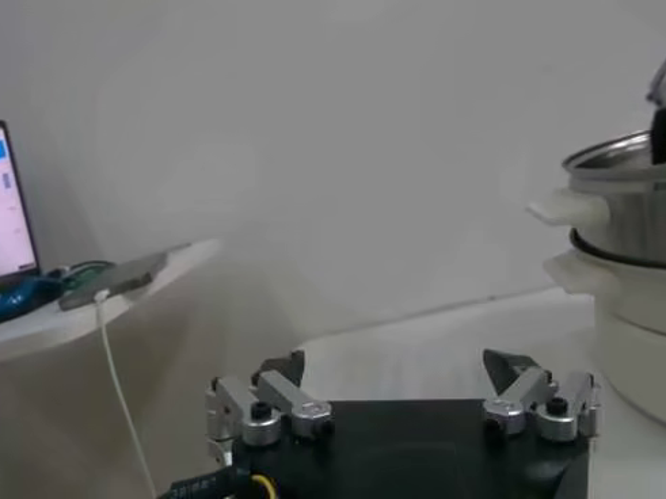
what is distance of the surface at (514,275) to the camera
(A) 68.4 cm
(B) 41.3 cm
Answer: (A)
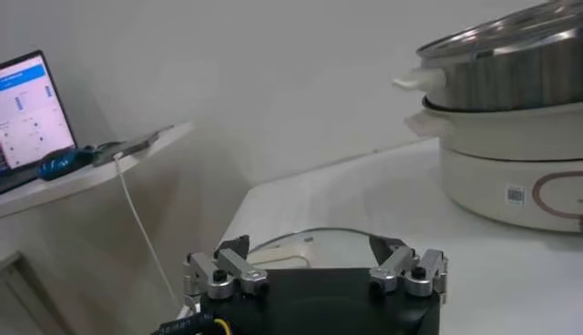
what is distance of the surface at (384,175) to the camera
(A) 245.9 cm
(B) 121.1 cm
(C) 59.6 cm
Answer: (C)
